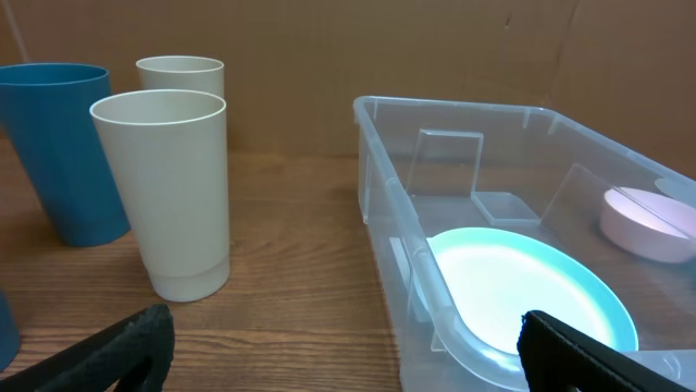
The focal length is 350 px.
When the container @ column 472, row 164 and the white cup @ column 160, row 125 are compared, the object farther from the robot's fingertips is the container.
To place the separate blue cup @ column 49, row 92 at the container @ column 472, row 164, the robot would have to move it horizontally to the right in the image.
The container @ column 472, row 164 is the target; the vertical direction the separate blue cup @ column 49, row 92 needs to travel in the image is down.
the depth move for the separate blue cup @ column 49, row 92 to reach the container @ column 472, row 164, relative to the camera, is farther
